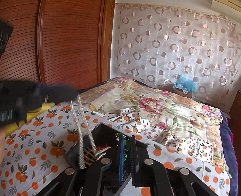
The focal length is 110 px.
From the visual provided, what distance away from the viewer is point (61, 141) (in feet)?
0.92

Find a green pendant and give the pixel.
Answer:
(126,147)

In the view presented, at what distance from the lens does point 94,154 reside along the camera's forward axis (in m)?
0.23

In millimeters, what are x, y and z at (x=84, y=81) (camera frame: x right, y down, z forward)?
(-393, -179, 1195)

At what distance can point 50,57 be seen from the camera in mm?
758

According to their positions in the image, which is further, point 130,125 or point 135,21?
point 135,21

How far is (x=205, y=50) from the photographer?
132.0 centimetres

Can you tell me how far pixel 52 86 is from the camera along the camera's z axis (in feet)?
0.37

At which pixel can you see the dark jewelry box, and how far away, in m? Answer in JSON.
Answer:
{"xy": [98, 134], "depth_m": 0.269}

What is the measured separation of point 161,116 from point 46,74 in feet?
3.28

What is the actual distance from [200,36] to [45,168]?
6.969ft

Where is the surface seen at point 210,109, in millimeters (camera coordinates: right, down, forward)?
(984, 103, 971)

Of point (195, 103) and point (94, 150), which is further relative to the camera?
point (195, 103)

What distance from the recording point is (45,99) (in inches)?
4.04

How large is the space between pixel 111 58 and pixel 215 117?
2095mm

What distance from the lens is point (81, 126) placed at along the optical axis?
0.34 m

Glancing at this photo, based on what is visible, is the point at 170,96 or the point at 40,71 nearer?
the point at 40,71

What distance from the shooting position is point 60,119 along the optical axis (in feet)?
1.19

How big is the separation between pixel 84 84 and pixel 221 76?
1.98 m
